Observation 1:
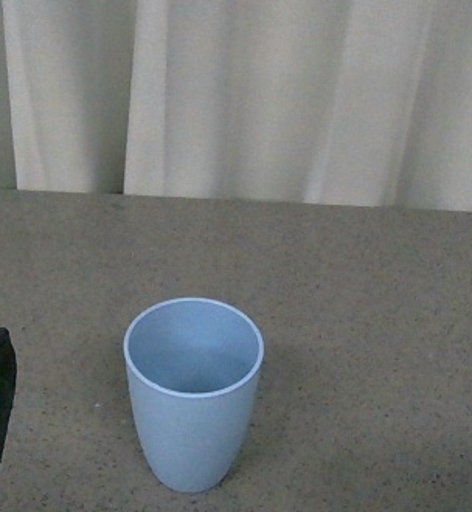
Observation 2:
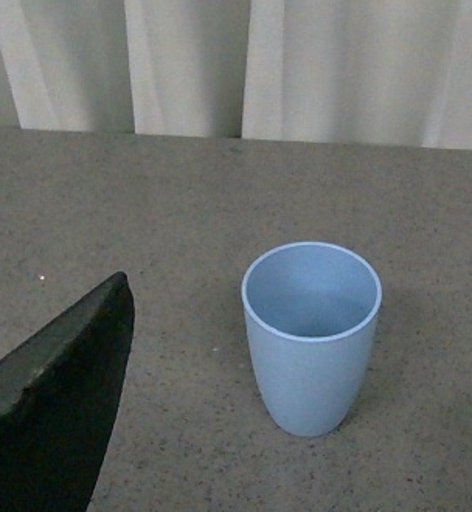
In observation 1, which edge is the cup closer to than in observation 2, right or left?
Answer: left
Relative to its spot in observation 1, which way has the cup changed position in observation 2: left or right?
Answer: right
